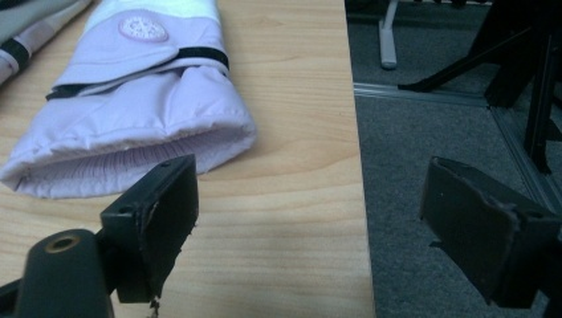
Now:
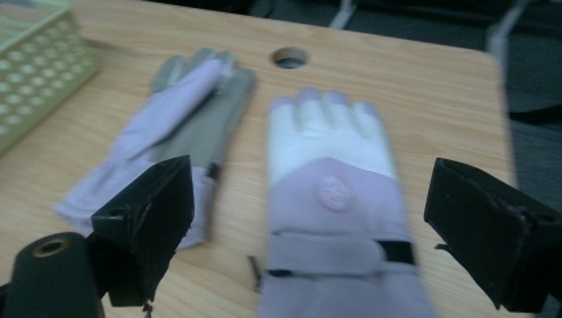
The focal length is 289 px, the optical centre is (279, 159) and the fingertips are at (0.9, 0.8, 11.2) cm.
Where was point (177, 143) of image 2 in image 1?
out of view
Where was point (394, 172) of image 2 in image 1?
[216, 16]
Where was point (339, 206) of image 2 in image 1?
[147, 36]
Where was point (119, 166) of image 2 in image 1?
out of view
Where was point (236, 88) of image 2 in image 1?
out of view
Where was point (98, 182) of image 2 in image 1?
out of view
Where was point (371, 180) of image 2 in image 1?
[190, 22]
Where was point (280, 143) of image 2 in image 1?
[95, 11]
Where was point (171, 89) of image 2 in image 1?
out of view
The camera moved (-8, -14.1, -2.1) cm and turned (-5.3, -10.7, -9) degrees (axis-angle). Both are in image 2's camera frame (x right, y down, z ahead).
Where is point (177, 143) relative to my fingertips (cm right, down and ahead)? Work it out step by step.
Match in image 1: out of view, so can't triangulate
Depth by eye: about 26.6 cm
Right of the camera = (x - centre x) * depth / focal length = (177 - 279) * 26.6 / 289 = -9.4 cm
Down from the camera = (y - centre y) * depth / focal length = (143 - 159) * 26.6 / 289 = -1.5 cm
From the fingertips = (right, down, depth) - fingertips = (-9.4, -1.5, 26.6) - (0.9, 0.8, 11.2) = (-10.3, -2.3, 15.4) cm
Between the fingers? no
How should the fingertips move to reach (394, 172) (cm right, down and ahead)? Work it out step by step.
Match in image 1: (216, 16)
Lens distortion: small
With the camera's turn undone = (216, 16) rotated by (5.3, 10.7, 9) degrees = (295, -21)
Shift in y = -21 - 172 = -193 px
Pixels from centre = -21 - 159 = -180 px
Depth = (focal length * move down - pixels from centre * move ahead) / shift = (289 * (-14.1) - (-180) * (-2.1)) / (-193) = (-4074.9 - 378) / (-193) = -4452.9 / (-193) = 23.1 cm
Right of the camera = (x - centre x) * depth / focal length = (394 - 279) * 23.1 / 289 = 9.2 cm
Down from the camera = (y - centre y) * depth / focal length = (172 - 159) * 23.1 / 289 = 1.0 cm
From the fingertips = (right, down, depth) - fingertips = (9.2, 1.0, 23.1) - (0.9, 0.8, 11.2) = (8.3, 0.2, 11.9) cm
Between the fingers? no
